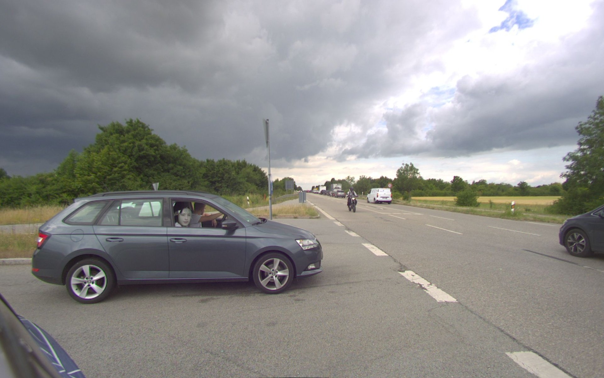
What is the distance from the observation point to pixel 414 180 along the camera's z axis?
5288 centimetres

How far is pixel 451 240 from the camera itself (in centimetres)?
963

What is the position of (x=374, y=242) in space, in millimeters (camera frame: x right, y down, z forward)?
(2221, 1521, 9086)

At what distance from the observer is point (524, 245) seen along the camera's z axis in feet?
29.3

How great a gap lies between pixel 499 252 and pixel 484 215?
50.4ft

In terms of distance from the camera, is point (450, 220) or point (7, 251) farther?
point (450, 220)

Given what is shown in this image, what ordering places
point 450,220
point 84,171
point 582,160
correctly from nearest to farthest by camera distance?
1. point 450,220
2. point 582,160
3. point 84,171

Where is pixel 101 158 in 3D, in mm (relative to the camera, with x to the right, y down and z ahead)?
(-19557, -2825, 31383)

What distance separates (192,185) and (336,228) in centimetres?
2973

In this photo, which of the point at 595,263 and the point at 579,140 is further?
the point at 579,140

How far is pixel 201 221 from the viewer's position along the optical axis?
17.4ft

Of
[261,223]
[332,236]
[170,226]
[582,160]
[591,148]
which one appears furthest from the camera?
[591,148]

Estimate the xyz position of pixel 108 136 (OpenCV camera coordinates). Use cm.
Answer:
(-2105, -553, 3492)

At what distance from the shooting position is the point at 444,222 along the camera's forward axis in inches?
621

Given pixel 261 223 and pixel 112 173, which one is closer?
pixel 261 223

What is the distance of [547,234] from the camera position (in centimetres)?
1153

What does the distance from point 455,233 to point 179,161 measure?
3288 cm

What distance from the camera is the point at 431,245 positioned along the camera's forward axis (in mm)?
8550

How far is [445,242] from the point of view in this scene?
361 inches

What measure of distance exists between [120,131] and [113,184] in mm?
7431

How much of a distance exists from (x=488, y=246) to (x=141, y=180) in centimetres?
3357

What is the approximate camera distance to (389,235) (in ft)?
34.6

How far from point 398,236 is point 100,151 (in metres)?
34.7
